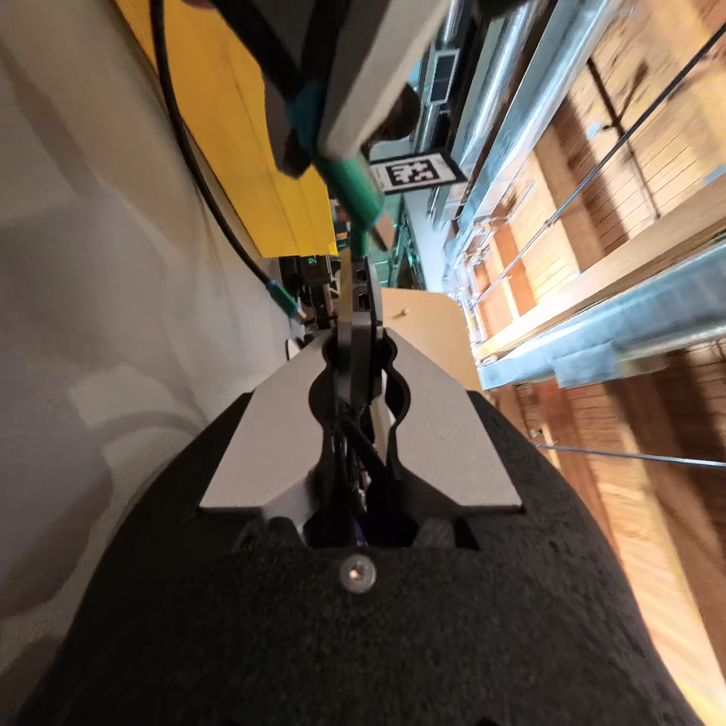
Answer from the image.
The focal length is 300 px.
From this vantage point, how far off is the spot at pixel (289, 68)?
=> About 0.074 m.
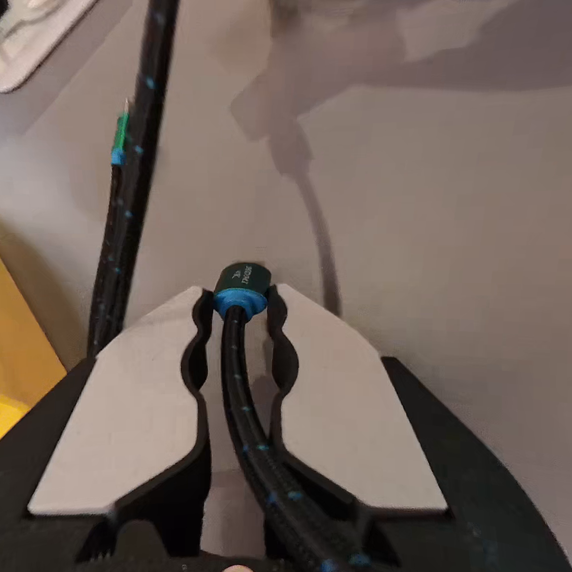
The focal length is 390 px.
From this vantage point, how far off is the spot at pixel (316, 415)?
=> About 0.078 m.
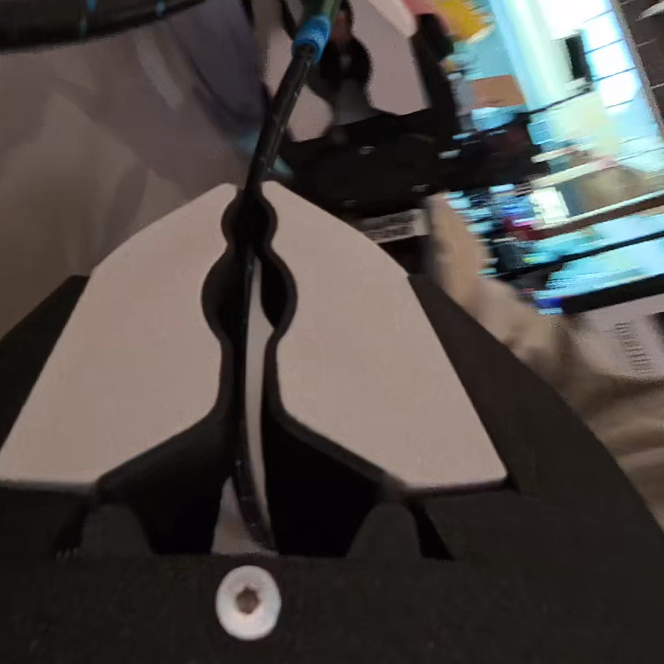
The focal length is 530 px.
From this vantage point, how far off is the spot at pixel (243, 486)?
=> About 0.201 m.
